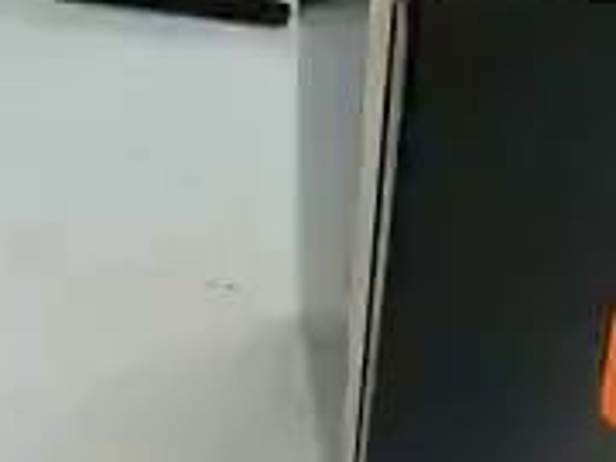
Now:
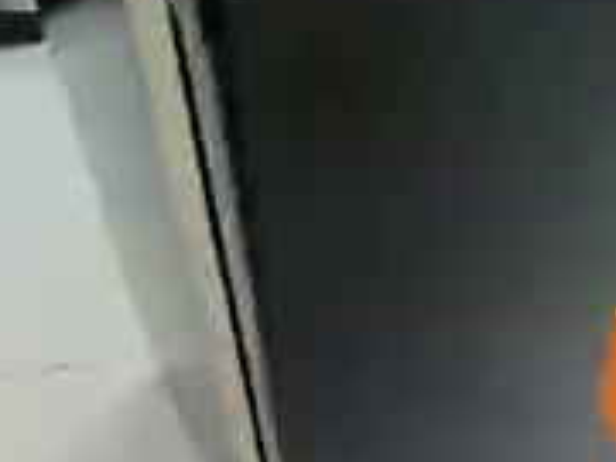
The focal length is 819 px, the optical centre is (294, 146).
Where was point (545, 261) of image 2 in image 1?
out of view
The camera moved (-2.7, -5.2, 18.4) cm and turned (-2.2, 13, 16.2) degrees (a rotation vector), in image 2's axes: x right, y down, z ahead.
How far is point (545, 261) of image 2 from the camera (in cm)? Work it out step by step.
Same point in image 1: out of view, so can't triangulate
Depth: about 40.6 cm
